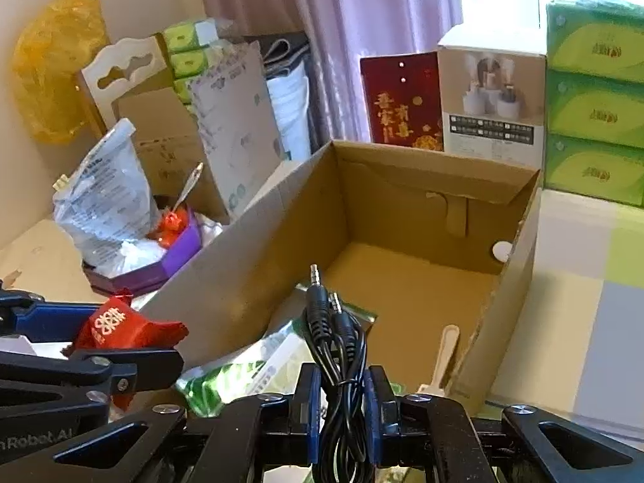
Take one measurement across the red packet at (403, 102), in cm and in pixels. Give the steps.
True size ≈ 9.3 cm
Endpoints: (367, 106), (440, 100)
Size in the image = √((440 - 367)² + (106 - 100)²) = 73 px
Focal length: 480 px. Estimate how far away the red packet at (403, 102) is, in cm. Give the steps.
Depth = focal length · true size / size in the image = 480 · 9.3 / 73 = 61.2 cm
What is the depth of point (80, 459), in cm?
6.9
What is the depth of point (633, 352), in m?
0.355
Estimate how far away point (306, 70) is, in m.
1.555
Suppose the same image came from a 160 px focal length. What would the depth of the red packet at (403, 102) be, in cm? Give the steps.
Depth = focal length · true size / size in the image = 160 · 9.3 / 73 = 20.4 cm
